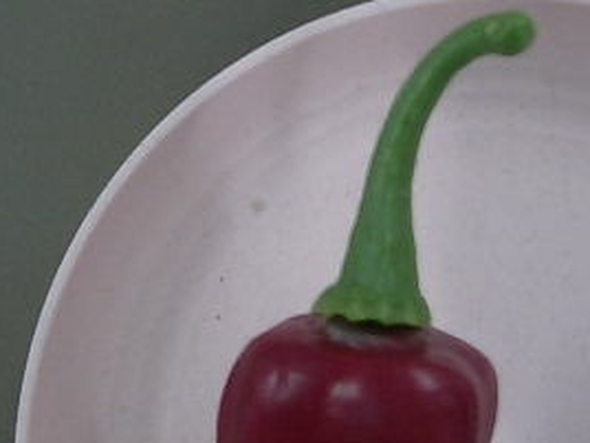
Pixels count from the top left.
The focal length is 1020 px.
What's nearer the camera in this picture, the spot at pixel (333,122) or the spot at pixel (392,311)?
spot at pixel (392,311)
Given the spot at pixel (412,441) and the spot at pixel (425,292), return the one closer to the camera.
spot at pixel (412,441)
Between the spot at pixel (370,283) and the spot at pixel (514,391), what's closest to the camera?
spot at pixel (370,283)
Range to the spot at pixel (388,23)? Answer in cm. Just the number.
21.1
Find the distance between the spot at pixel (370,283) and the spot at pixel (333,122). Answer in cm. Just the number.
7.6
